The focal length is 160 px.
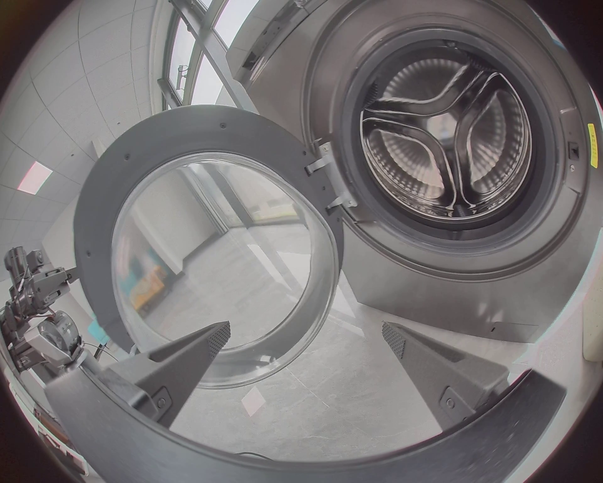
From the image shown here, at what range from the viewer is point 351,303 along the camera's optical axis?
586mm

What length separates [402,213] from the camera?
0.912 ft

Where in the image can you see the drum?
[445,131]

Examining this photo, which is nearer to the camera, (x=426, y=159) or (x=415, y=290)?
(x=415, y=290)

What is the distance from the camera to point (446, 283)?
0.251 meters

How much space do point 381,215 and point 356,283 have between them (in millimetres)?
263

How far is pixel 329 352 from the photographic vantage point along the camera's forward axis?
0.469 m

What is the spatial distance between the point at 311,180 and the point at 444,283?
0.322 meters

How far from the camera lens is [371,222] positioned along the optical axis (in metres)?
0.303

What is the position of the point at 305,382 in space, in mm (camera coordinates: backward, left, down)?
(-413, -11, 440)

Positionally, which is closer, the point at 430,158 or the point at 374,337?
the point at 430,158

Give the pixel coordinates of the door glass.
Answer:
(214, 258)

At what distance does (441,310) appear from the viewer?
297 mm

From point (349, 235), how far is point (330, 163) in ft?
0.533

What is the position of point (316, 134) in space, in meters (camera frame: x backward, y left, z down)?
(-0.250, -0.026, -0.184)

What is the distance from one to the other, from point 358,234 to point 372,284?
0.173 meters

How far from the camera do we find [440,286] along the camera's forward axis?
0.870ft

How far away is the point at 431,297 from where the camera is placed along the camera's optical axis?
298 mm

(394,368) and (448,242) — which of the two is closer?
(448,242)
